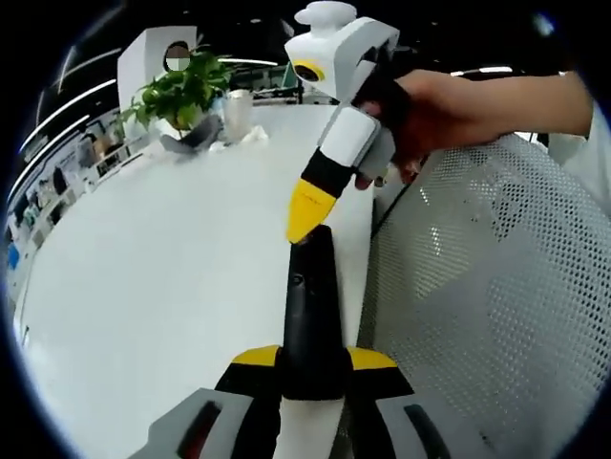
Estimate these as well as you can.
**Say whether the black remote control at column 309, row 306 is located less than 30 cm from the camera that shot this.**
Yep.

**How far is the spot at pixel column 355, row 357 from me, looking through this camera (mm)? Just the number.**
96

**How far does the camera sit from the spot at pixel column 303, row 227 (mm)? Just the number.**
130

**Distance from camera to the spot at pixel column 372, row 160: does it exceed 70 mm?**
Yep.

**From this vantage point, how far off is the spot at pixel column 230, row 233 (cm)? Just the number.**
20.3

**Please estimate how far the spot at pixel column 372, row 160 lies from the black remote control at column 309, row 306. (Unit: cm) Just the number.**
10.1

